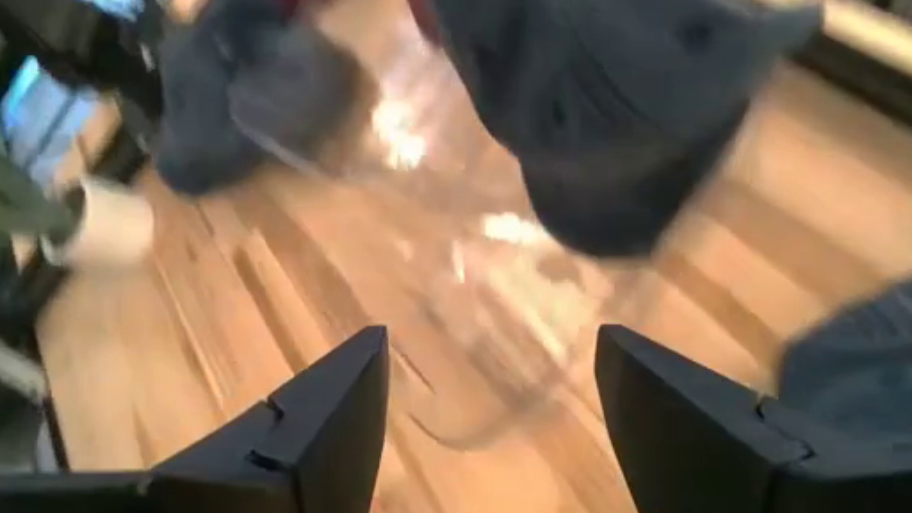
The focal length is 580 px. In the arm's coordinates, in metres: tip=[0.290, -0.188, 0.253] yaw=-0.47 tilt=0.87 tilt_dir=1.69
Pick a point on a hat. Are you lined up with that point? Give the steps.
Hat: at (611, 52)
Where the gripper would land, going straight down: (725, 411)
Gap right in the picture ≈ 0.008 m (as if seen from straight overhead; perspective puts the point's pixel left of the landing spot)
Gap up in the picture ≈ 0.110 m
Picture right, in the arm's axes = (cos(yaw), sin(yaw)) = (cos(-0.47), sin(-0.47)) = (0.892, -0.453)
Picture up, in the arm's axes = (-sin(yaw), cos(yaw)) = (0.453, 0.892)
Move = gap right × picture right + gap up × picture up = 0.008 × (0.892, -0.453) + 0.110 × (0.453, 0.892) = (0.057, 0.094) m
Target = tip + move = (0.290, -0.188) + (0.057, 0.094) = (0.347, -0.094) m
Length of the move = √(0.057² + 0.094²) = 0.110 m
Lined up (within 0.02 m)? 0.110 ≥ 0.02, so no
